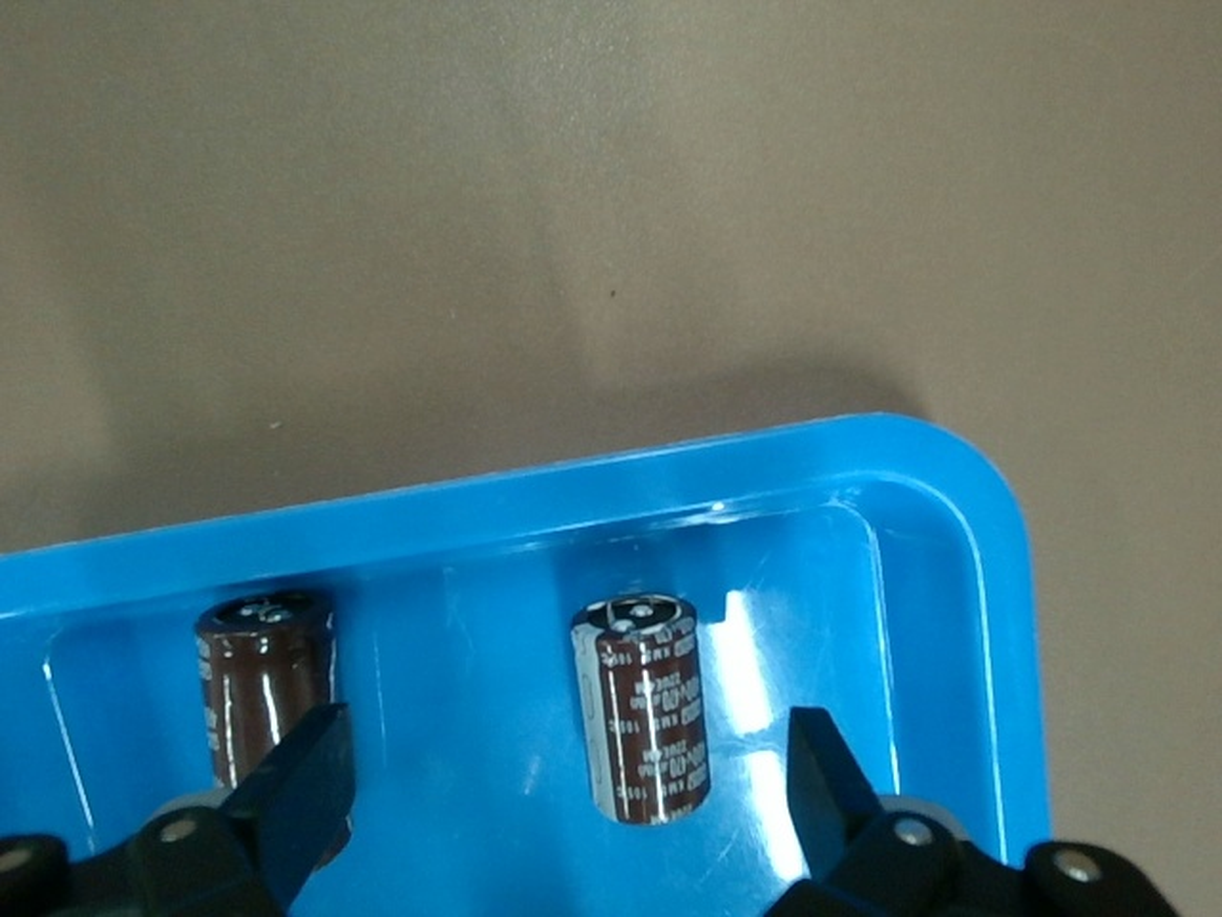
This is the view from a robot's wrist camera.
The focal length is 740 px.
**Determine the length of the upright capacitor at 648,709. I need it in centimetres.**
Approximately 5.3 centimetres.

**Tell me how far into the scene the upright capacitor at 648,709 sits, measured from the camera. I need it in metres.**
Estimated at 0.164 metres.

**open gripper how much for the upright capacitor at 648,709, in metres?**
roughly 0.028 metres

